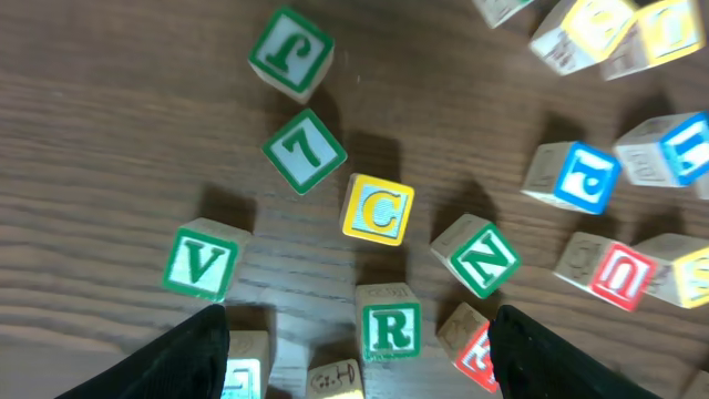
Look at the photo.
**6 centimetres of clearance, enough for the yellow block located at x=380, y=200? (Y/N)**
Y

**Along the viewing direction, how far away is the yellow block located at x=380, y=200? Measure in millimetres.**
Approx. 172 millimetres

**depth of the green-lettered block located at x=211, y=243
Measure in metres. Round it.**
Approx. 0.17 metres

